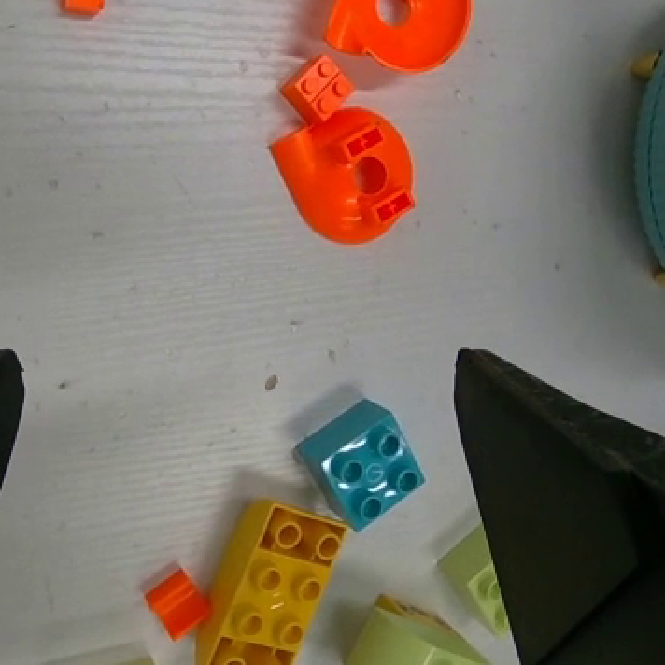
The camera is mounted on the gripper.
**Before grasping the blue-teal brick located at (359, 464), does the gripper need to go left? (Y/N)**
N

**how far do the fingers have to go forward to get to the blue-teal brick located at (359, 464)
Tell me briefly.**
Approximately 0.027 metres.

**How far from the tips of my gripper is the orange brick located at (266, 593)? Tell me briefly.**
About 0.123 metres.

